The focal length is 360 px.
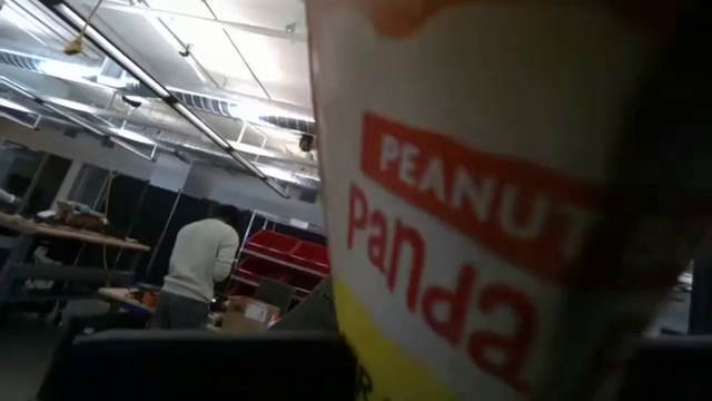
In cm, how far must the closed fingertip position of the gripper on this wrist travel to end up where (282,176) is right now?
470.2

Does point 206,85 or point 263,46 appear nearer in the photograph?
point 263,46

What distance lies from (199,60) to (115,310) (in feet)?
8.364

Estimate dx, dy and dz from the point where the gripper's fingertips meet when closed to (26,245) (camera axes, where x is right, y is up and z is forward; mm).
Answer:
(-2648, -314, 2721)

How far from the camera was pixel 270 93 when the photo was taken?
162.04 inches

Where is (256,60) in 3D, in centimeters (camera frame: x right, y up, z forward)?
(-100.3, 140.6, 353.3)

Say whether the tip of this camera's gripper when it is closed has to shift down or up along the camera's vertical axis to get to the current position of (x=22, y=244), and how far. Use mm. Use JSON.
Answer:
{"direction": "down", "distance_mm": 302}

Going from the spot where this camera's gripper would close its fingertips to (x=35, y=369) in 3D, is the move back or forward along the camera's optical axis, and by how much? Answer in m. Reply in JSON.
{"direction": "forward", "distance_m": 2.442}

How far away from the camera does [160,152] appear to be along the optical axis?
15.194 feet

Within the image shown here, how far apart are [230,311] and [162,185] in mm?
2653

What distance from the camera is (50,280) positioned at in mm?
3129

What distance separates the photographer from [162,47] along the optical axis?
3.689 metres

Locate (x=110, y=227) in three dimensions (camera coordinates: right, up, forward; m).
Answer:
(-2.855, -0.278, 4.115)

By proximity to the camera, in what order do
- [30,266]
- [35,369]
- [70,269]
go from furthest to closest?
[70,269]
[30,266]
[35,369]

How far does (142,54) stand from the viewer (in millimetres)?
3877

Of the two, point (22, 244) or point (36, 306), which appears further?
point (36, 306)

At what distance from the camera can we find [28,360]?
2635 mm

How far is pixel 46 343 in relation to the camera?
2949 mm

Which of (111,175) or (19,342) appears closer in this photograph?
(19,342)

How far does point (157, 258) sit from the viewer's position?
408.6 cm

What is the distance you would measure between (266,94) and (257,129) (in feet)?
1.887

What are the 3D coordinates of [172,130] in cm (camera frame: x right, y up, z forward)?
(-237.5, 93.1, 458.9)

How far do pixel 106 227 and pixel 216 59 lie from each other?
2.259 m

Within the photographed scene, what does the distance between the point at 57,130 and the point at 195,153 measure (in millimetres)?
1701

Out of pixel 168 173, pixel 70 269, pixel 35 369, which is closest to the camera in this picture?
pixel 35 369

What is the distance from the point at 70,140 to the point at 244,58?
2724mm

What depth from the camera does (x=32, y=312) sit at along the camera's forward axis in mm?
3194
